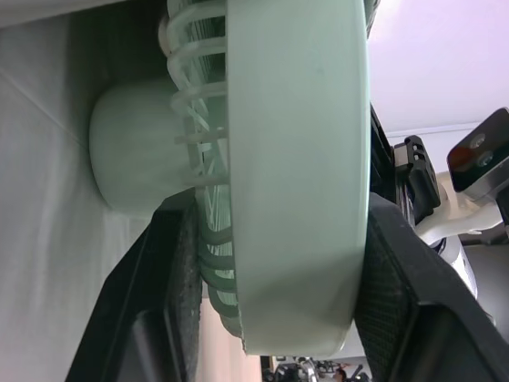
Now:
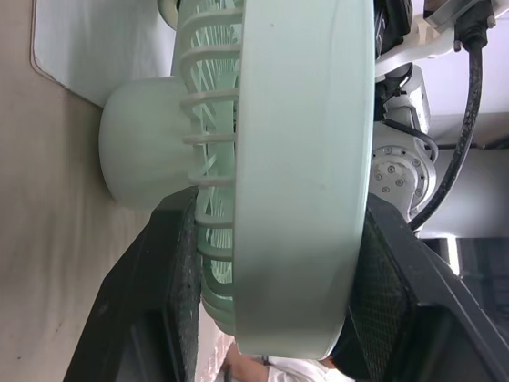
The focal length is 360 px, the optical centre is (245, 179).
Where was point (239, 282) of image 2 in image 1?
moved
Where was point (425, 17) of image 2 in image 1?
[457, 190]
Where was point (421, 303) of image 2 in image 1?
on the gripper
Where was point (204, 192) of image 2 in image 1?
moved
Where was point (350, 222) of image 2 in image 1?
moved
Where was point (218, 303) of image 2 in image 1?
on the gripper
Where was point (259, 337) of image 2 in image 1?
moved
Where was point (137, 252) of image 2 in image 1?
on the gripper
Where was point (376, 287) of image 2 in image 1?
on the gripper
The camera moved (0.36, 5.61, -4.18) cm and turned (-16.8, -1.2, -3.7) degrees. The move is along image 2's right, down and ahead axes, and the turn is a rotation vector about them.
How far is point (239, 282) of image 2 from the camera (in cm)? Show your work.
Match in image 1: it moved, so can't triangulate
Depth by eye ≈ 6.9 cm
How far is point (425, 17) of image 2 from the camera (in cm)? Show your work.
Match in image 1: (457, 190)
Lens distortion: small
Without the rotation = (457, 190) rotated by (16.8, 1.2, 3.7) degrees = (476, 97)
Parallax in y = 97 - 17 = 80 px
Pixels from centre = 97 - 179 = -82 px
Depth = (focal length * move down - pixels from centre * move ahead) / parallax = (360 * 5.61 - (-82) * (-4.18)) / 80 = (2019.6 - 342.76) / 80 = 1676.84 / 80 = 21.0 cm
